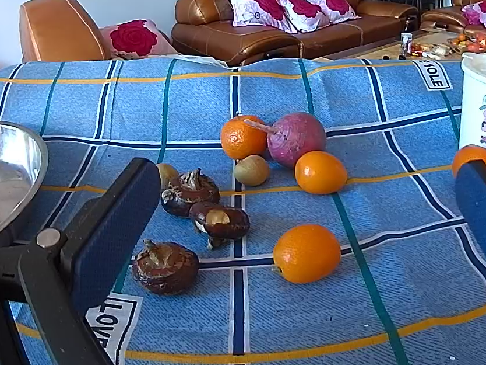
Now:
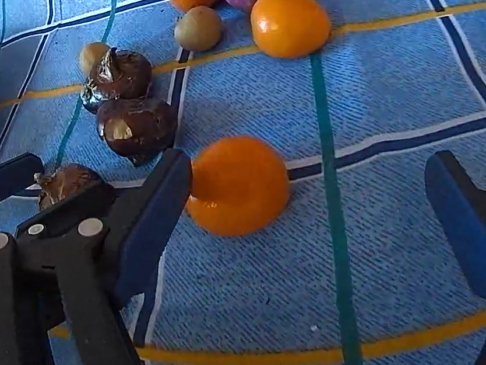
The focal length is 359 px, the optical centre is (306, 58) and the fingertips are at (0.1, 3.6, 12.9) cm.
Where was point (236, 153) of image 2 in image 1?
[313, 230]
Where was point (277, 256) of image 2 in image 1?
[331, 295]
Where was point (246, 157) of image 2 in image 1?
[319, 232]
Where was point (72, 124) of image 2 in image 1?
[150, 215]
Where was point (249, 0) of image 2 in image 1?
[292, 156]
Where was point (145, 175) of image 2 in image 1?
[223, 255]
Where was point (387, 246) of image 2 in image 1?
[401, 281]
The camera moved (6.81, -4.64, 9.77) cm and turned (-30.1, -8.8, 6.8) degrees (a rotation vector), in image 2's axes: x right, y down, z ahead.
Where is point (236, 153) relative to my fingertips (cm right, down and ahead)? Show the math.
Same point in image 1: (313, 230)
Lens distortion: noticeable, but triangulation still works here
Without the rotation = (313, 230) rotated by (30.1, 8.8, -6.8) degrees = (375, 26)
Shift in x = 375 - 236 = 139 px
Pixels from centre = 375 - 306 = 69 px
Depth = (focal length × move right - pixels from centre × move ahead) / shift = (359 × 6.81 - 69 × 9.77) / 139 = (2444.79 - 674.13) / 139 = 1770.66 / 139 = 12.7 cm
Right of the camera ≈ -2.6 cm
Down from the camera ≈ 3.5 cm
From the fingertips = (right, down, depth) - fingertips = (-2.6, 3.5, 12.7) - (0.1, 3.6, 12.9) = (-2.7, -0.1, -0.2) cm
Would closing now pinch that exact spot? maybe
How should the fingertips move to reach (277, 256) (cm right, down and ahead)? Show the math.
Same point in image 1: (331, 295)
Lens distortion: too large to triangulate
Estimated depth ≈ 12.0 cm
Right of the camera ≈ -1.1 cm
Down from the camera ≈ 7.4 cm
From the fingertips = (right, down, depth) - fingertips = (-1.1, 7.4, 12.0) - (0.1, 3.6, 12.9) = (-1.2, 3.8, -0.9) cm
Would closing now pinch that exact spot? no
